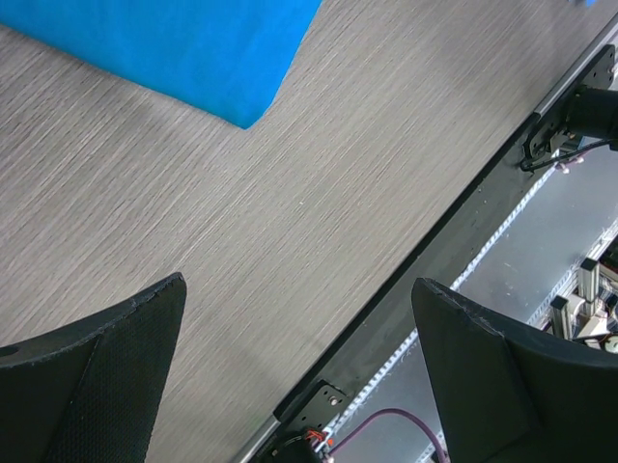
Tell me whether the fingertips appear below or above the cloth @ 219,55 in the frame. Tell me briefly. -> The fingertips appear below the cloth @ 219,55 in the frame.
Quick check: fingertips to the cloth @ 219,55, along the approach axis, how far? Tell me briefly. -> Along the gripper's pointing direction, the cloth @ 219,55 lies ahead of the fingertips by 16.6 cm.
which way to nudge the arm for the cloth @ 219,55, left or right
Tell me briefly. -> The side of the gripper that the cloth @ 219,55 is on is the left.
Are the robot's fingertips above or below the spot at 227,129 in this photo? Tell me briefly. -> In the photo, the robot's fingertips are below the spot at 227,129.
